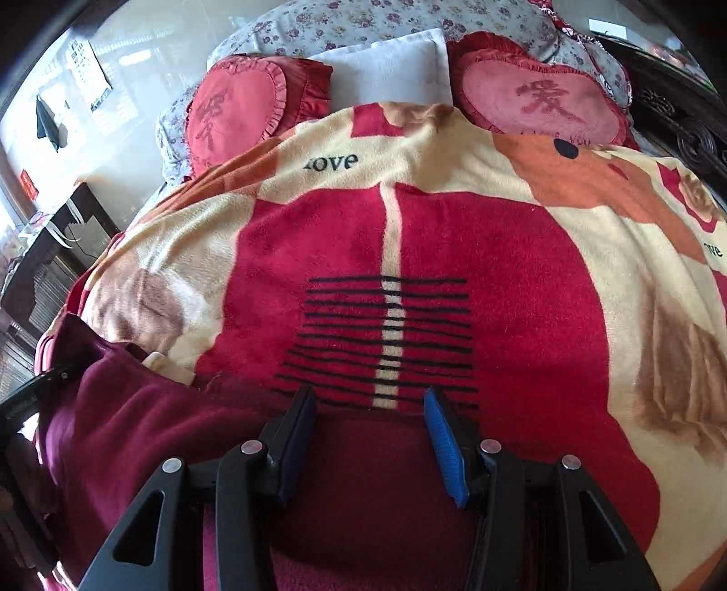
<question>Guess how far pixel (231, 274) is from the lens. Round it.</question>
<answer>21 centimetres.</answer>
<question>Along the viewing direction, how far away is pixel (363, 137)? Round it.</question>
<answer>23 centimetres.</answer>
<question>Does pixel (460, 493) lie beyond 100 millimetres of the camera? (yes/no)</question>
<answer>No.</answer>
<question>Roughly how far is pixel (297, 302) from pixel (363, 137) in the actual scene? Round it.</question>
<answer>18 centimetres.</answer>
